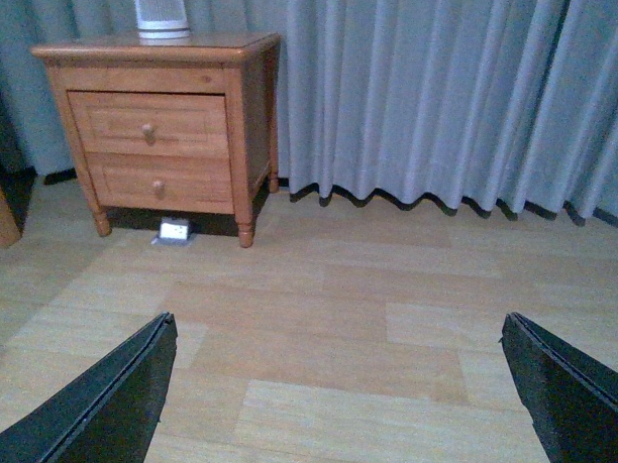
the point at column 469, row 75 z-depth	41.0 in
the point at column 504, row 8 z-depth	36.9 in
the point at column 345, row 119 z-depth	44.7 in
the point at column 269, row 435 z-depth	25.2 in
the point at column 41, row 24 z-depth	41.7 in
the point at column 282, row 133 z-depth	47.3 in
